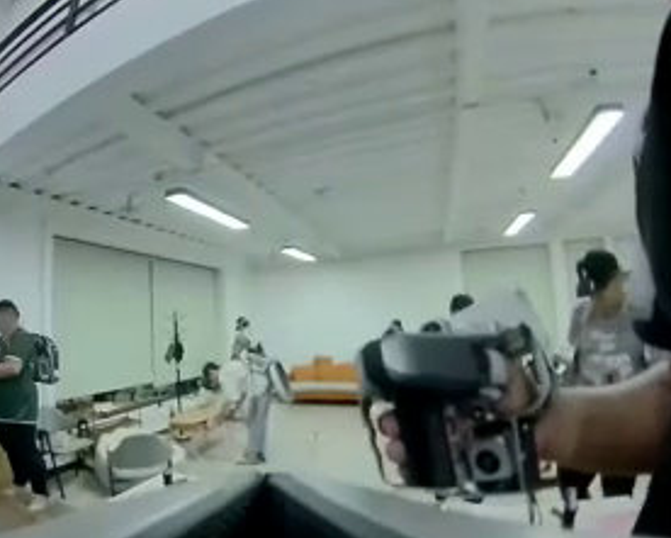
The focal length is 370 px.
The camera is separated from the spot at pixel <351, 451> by 155.7 in.
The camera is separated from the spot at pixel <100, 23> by 57.1 in.
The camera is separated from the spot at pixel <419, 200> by 174.3 in.
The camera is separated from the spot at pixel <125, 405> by 141.5 in.
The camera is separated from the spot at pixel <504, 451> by 9.5 in.
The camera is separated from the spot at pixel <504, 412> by 9.6 in.
